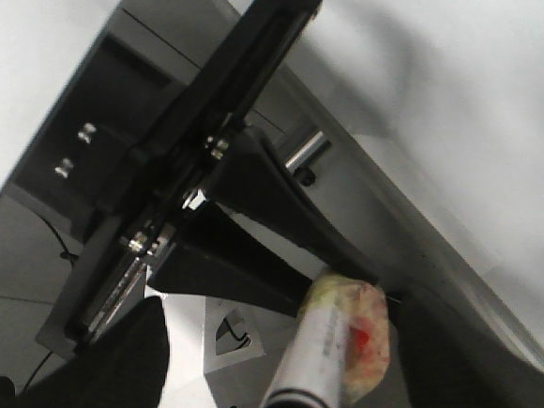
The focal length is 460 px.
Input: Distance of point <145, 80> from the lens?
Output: The depth is 137mm.
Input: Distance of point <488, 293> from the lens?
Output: The depth is 239mm.
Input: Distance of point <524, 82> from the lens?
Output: The depth is 166mm.
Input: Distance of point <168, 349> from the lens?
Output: The depth is 112mm.
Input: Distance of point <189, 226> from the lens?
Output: The depth is 153mm.
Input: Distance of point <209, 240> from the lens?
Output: The depth is 154mm.
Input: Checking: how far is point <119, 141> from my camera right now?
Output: It's roughly 128mm from the lens.
